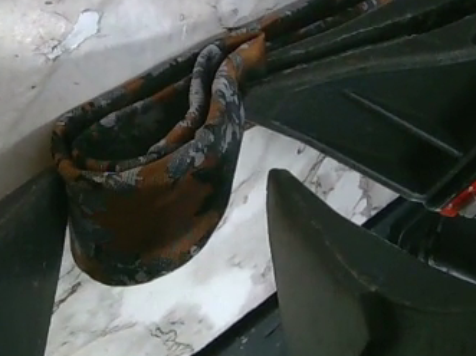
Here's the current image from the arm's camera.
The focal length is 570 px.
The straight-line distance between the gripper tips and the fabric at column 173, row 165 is 1.9 cm.
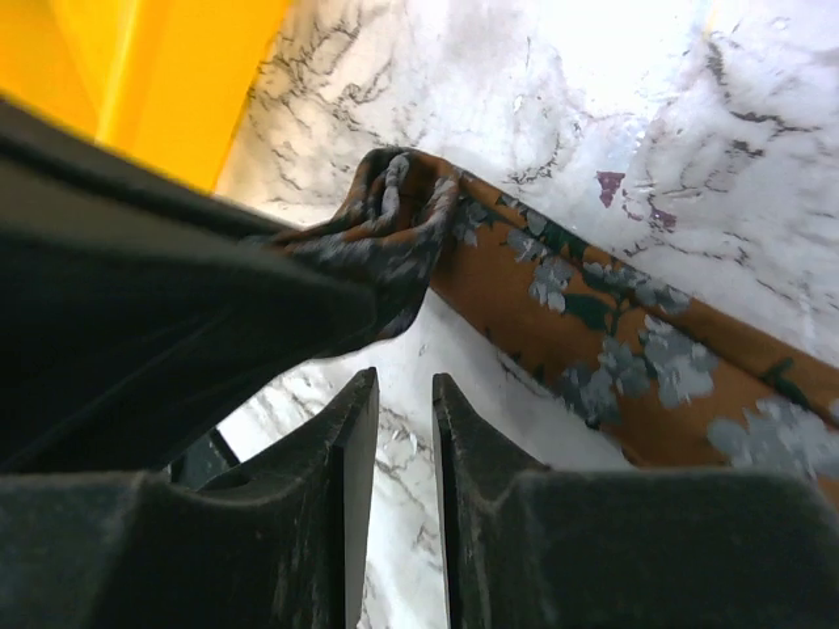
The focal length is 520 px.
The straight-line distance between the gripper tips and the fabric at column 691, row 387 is 7.5 cm.
